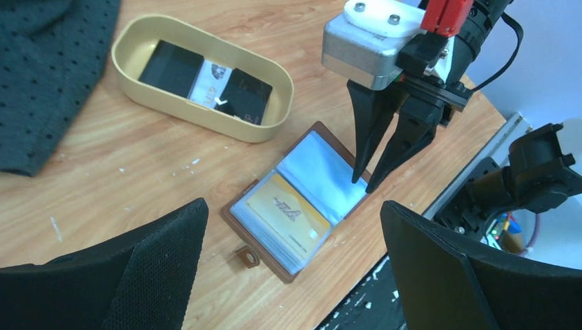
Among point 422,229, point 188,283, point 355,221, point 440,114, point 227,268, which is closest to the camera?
point 422,229

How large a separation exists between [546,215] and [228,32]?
2.003 feet

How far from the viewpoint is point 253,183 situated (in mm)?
334

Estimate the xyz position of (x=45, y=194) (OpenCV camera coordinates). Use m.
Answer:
(-0.213, 0.026, 0.259)

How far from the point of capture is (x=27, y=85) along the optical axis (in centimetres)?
27.9

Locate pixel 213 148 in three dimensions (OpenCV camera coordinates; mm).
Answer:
(-86, -18, 336)

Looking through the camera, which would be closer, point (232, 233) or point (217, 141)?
point (232, 233)

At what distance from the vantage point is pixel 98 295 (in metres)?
0.068

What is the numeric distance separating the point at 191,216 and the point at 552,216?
0.644 meters

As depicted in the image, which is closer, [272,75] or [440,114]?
[440,114]

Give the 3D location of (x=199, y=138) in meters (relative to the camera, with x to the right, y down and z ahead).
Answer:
(-0.102, -0.029, 0.334)

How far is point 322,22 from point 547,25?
1.404 feet

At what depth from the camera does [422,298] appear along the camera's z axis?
10.0 cm

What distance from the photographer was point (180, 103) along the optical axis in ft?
0.994

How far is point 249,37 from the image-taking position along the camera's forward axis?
16.89 inches

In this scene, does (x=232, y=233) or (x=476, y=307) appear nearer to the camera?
(x=476, y=307)

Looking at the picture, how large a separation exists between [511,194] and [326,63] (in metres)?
0.369

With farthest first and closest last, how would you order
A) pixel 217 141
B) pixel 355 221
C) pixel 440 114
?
pixel 355 221 → pixel 217 141 → pixel 440 114

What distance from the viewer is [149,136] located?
0.315 metres

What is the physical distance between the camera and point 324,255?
1.086 feet

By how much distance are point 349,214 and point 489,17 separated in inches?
8.63

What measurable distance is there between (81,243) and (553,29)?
2.597 ft

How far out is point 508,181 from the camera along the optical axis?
0.396 m
